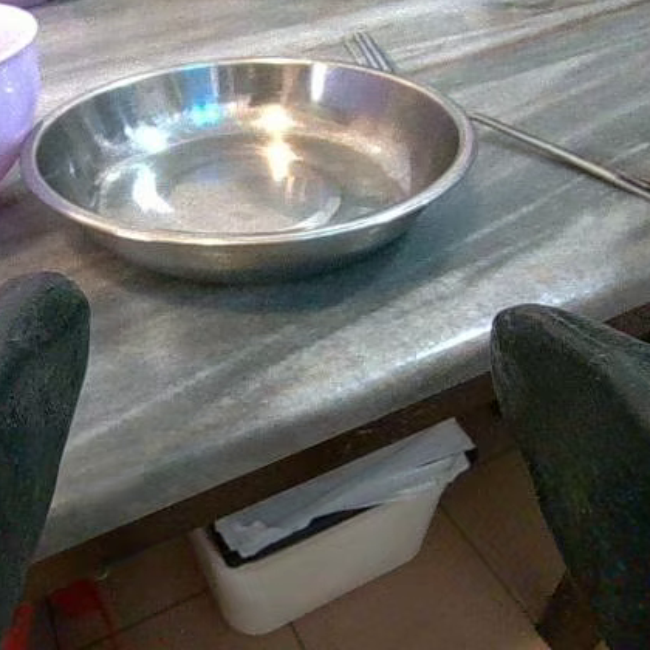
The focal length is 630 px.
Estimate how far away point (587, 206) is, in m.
0.223
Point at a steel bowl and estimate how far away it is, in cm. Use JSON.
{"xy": [253, 155], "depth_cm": 25.7}
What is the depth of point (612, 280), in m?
0.191
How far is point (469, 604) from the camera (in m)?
0.824
